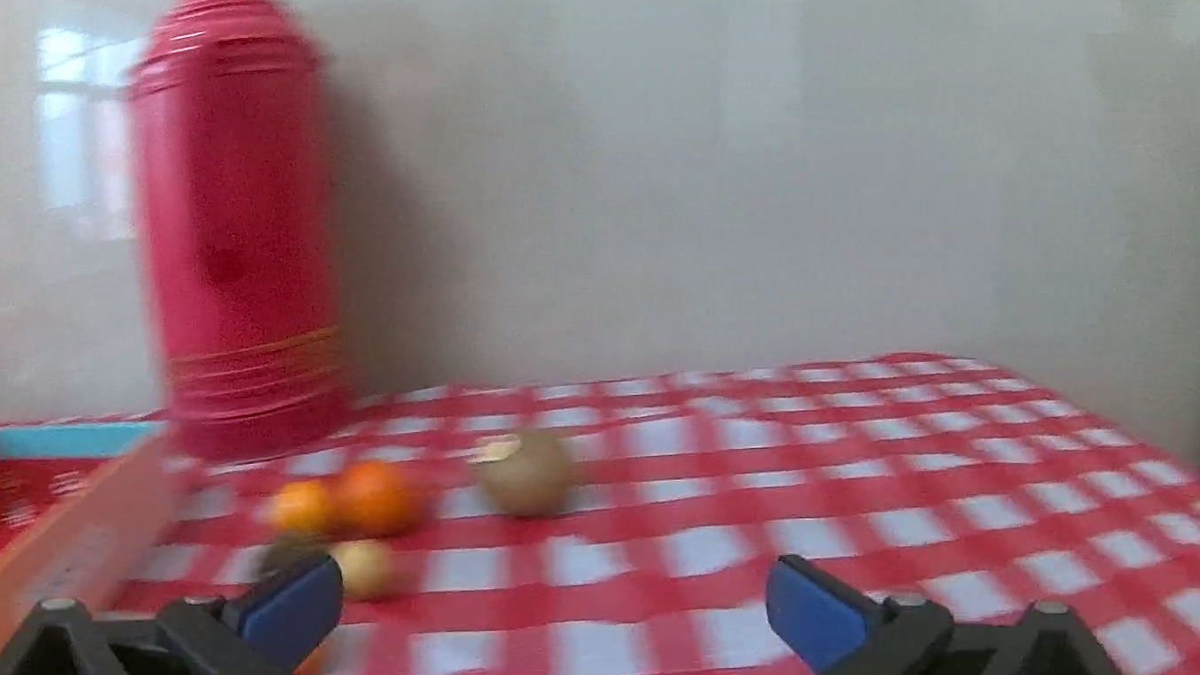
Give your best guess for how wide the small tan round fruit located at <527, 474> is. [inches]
Close to 1.9 in.
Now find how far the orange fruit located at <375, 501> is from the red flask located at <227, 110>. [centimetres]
~25.9 cm
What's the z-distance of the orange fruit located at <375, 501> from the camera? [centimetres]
Depth: 30.8 cm.
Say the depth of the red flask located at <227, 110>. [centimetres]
Roughly 34.1 cm from the viewpoint.
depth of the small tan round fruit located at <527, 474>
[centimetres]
About 31.8 cm.
